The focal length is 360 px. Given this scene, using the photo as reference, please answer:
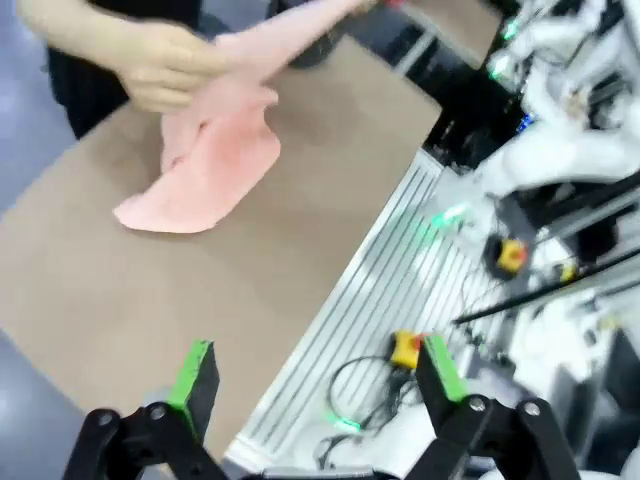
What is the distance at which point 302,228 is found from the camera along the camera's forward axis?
2.406ft

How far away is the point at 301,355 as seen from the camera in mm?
784

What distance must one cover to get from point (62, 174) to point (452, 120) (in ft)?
6.823

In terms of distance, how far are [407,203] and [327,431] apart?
66.9cm

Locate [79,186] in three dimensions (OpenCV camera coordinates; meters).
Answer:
(-0.460, -0.115, 0.589)

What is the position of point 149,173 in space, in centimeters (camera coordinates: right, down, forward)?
(-33.2, -14.2, 65.2)

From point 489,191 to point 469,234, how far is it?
6.95 inches

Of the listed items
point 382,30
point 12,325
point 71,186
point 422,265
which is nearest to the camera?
point 12,325

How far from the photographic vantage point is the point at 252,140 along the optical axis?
76.4 centimetres

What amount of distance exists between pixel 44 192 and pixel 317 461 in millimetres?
737

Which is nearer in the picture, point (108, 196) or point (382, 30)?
point (108, 196)

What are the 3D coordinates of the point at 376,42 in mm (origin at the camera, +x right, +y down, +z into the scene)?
(436, -1527, 2412)

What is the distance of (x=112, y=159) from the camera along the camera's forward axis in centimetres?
63.2

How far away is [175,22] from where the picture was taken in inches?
25.30

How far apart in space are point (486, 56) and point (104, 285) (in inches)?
81.17

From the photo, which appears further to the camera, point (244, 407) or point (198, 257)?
point (198, 257)

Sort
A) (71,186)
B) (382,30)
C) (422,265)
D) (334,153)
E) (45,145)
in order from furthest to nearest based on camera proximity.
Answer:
(382,30)
(45,145)
(422,265)
(334,153)
(71,186)

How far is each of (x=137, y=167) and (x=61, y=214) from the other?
0.587 ft

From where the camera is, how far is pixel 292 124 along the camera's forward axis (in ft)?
2.690

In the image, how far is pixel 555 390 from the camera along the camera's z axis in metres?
0.958

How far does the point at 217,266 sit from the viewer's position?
644 mm

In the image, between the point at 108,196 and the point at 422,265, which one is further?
the point at 422,265

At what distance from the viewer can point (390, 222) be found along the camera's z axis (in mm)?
998
